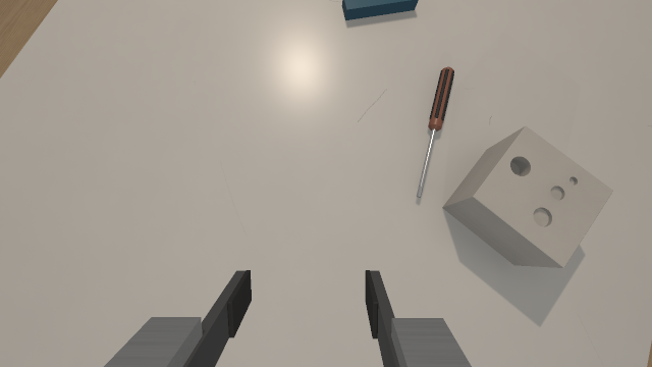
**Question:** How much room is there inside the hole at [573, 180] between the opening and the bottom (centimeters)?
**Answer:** about 0.4 cm

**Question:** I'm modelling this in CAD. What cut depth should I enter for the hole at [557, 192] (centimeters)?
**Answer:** about 0.3 cm

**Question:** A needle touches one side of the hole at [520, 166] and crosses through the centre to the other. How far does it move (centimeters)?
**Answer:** about 1.7 cm

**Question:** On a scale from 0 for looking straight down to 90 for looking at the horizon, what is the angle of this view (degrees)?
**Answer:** about 13 degrees

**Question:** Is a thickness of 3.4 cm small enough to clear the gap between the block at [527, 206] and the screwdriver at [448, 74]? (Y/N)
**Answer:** N

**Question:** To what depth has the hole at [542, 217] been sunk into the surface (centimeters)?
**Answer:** about 0.4 cm

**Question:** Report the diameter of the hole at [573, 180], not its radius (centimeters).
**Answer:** about 0.7 cm

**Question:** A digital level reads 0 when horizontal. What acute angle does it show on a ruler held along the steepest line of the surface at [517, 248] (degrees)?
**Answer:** about 90 degrees

